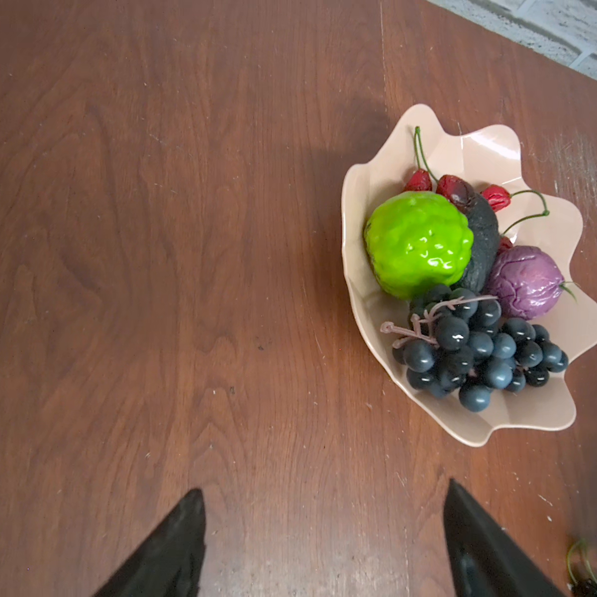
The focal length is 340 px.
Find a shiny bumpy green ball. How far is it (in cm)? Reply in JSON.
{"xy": [420, 237], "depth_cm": 24.0}
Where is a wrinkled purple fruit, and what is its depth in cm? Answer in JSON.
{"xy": [526, 278], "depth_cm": 27.8}
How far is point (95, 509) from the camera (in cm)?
19.9
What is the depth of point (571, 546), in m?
0.313
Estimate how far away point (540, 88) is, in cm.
46.8
